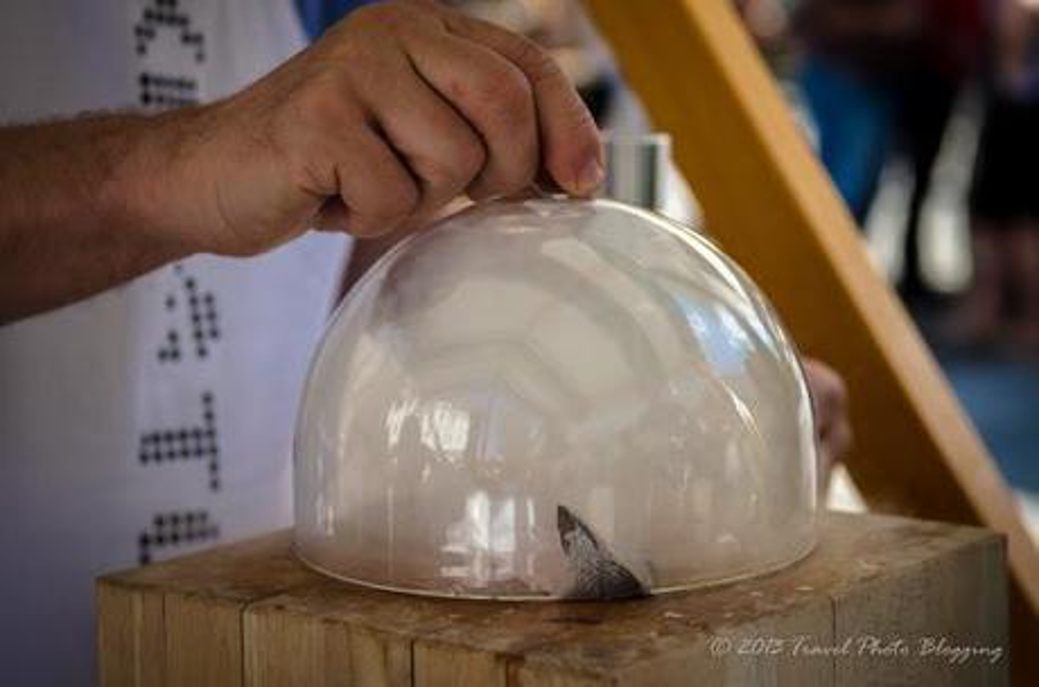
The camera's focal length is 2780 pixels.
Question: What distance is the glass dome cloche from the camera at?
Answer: 1.117 m

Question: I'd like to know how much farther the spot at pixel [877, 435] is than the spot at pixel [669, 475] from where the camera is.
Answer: 0.459 m

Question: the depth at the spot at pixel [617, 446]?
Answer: 1.120 m

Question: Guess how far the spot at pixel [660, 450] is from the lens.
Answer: 1.128 m

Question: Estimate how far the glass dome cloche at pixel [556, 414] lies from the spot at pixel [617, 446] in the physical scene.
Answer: 0.028 m

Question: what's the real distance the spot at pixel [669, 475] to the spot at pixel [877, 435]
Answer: 0.481 m

